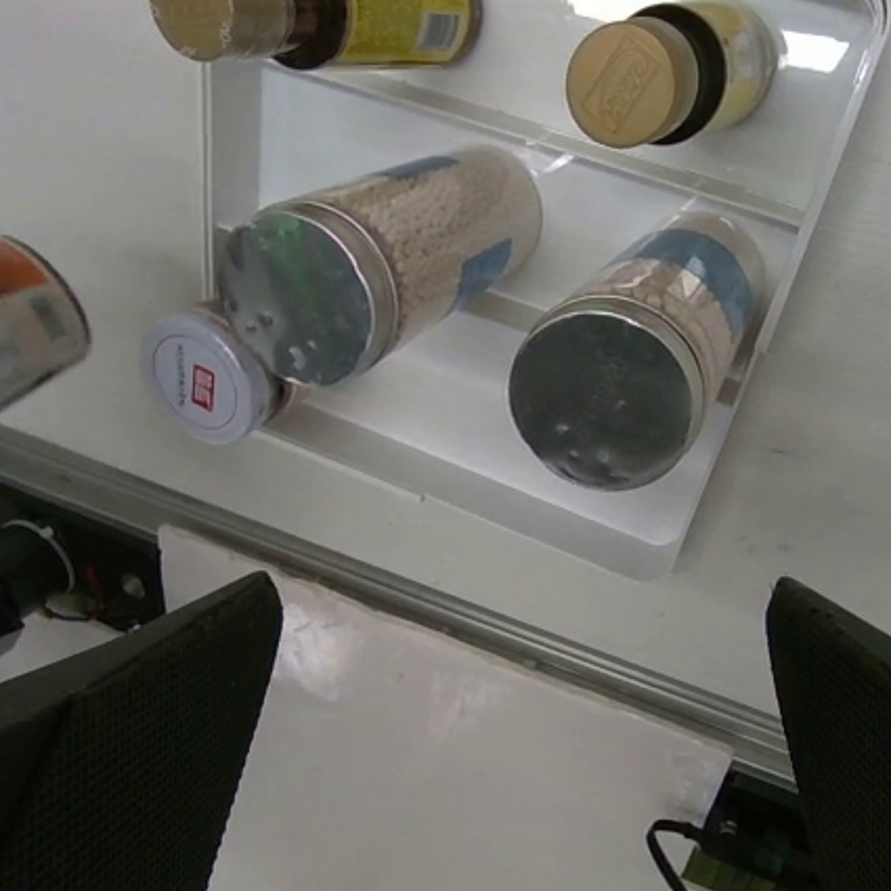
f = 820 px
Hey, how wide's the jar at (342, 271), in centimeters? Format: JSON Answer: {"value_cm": 5.1}
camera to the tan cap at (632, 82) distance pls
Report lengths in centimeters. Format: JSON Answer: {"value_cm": 19.5}
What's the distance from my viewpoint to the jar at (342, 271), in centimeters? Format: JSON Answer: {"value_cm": 24.6}
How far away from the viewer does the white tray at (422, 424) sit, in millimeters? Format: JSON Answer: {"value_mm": 448}
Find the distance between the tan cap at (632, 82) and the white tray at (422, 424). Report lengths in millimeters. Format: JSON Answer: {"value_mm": 275}
